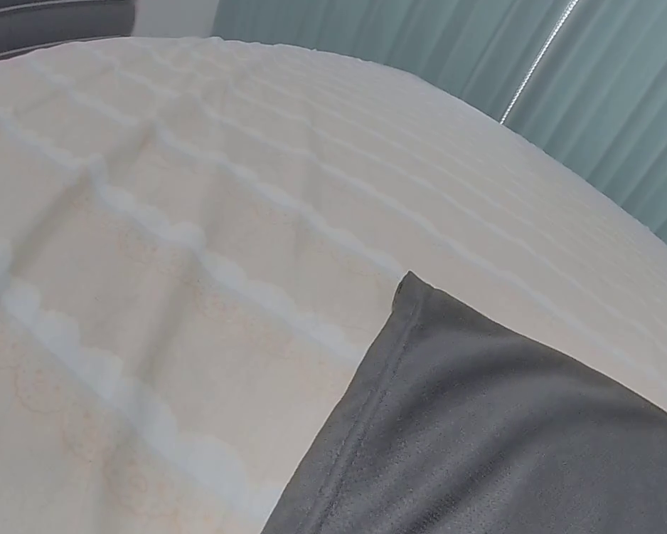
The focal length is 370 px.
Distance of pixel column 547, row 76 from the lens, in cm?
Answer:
126.2
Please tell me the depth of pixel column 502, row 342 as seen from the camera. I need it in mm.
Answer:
184
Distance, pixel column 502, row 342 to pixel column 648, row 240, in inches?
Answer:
33.1
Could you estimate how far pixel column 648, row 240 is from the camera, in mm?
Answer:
698
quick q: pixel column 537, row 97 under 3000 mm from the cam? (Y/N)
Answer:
Y
